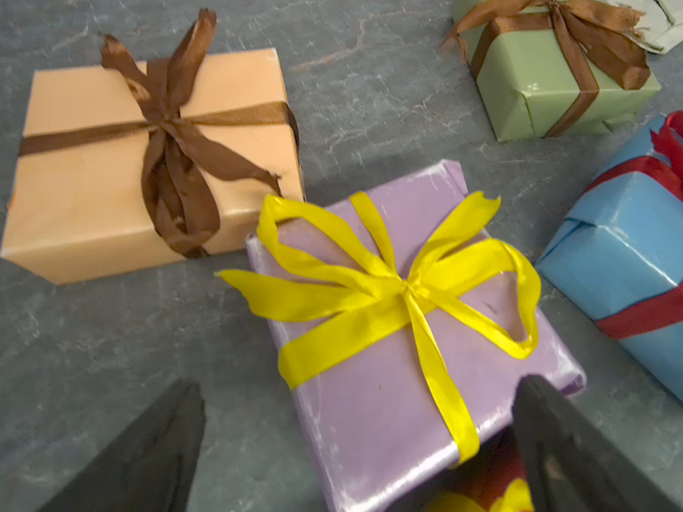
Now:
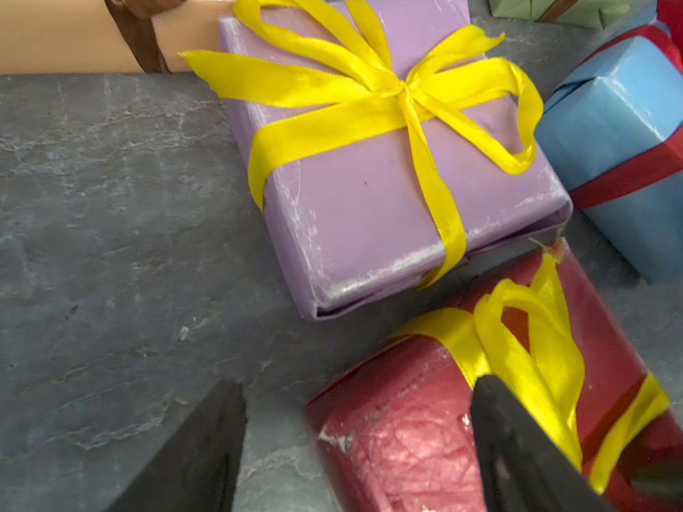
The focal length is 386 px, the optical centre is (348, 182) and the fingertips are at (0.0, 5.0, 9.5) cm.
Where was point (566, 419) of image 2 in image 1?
out of view
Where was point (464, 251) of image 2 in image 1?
[478, 445]
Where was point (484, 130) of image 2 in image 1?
[486, 316]
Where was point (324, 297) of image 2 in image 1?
out of view
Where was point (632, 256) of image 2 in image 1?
[672, 386]
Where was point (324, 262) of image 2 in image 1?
[345, 481]
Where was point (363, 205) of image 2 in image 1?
[378, 412]
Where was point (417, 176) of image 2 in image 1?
[424, 376]
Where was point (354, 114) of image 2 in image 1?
[364, 319]
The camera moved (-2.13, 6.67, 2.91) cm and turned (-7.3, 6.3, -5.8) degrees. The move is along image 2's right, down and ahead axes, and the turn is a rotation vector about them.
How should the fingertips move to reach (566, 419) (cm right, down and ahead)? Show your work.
Match in image 1: out of view, so can't triangulate
Estimated depth ≈ 11.1 cm
Right of the camera ≈ 6.3 cm
Down from the camera ≈ 6.4 cm
Offset = (right, down, depth) − fingertips = (6.3, 6.4, 11.1) − (0.0, 5.0, 9.5) = (6.3, 1.4, 1.6) cm
Would the fingertips close on that exact spot? no
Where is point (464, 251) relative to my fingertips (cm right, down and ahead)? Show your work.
Match in image 1: (478, 445)
Lens distortion: small, but non-square pixels can throw off triangulation
Estimated depth ≈ 16.8 cm
Right of the camera ≈ 5.0 cm
Down from the camera ≈ 2.8 cm
Offset = (right, down, depth) − fingertips = (5.0, 2.8, 16.8) − (0.0, 5.0, 9.5) = (5.0, -2.2, 7.3) cm
Would the fingertips close on that exact spot? no
